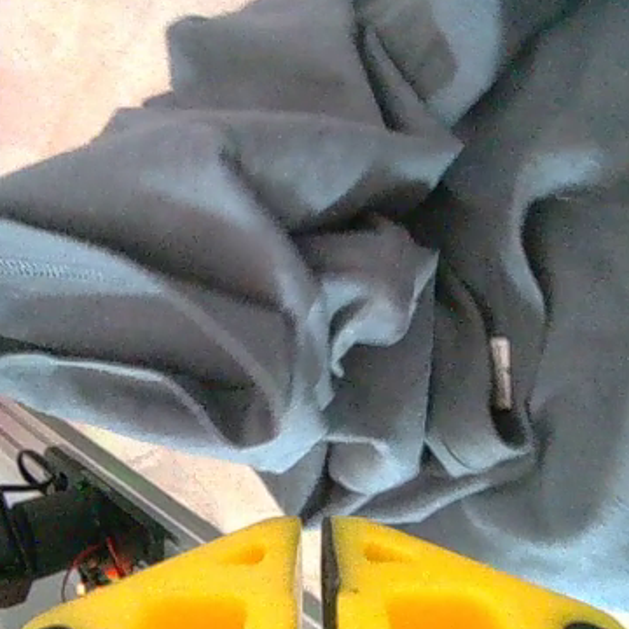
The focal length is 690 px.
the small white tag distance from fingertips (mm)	181
